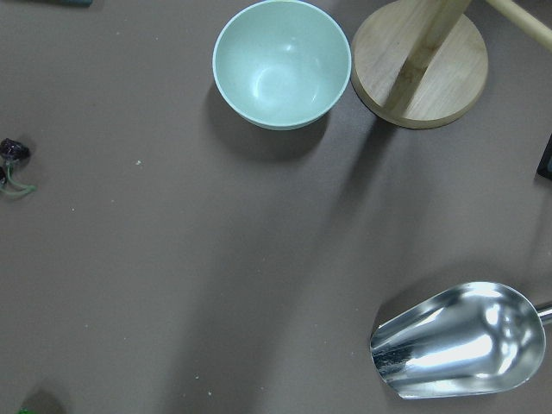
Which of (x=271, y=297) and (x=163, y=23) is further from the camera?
(x=163, y=23)

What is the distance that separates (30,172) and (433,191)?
0.431m

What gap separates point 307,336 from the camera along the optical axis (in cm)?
39.5

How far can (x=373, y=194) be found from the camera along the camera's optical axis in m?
0.419

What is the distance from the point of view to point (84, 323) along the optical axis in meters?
0.401

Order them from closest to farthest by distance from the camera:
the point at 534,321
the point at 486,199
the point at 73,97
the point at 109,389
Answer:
the point at 534,321, the point at 109,389, the point at 486,199, the point at 73,97

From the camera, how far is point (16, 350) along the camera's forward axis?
398 mm

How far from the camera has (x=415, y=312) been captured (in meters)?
0.380

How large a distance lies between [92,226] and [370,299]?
0.297m

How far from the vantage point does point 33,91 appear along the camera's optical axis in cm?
44.7

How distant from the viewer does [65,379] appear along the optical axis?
1.285 feet

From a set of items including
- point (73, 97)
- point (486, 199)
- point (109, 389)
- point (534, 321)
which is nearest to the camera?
point (534, 321)

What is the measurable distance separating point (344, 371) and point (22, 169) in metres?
0.398

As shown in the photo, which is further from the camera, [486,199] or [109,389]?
[486,199]

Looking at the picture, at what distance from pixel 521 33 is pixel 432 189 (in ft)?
0.700

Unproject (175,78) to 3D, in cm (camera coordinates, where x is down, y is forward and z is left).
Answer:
(-14.3, 44.7, 11.4)

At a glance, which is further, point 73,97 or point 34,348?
point 73,97

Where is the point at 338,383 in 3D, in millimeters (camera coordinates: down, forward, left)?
(172, 387, -60)

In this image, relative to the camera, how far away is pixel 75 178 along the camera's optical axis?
16.85 inches

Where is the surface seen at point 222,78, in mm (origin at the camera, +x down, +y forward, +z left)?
(-127, 396, 54)

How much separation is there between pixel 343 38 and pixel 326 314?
0.273 metres

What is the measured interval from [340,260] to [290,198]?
0.082 m

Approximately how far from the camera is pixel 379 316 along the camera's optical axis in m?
0.397
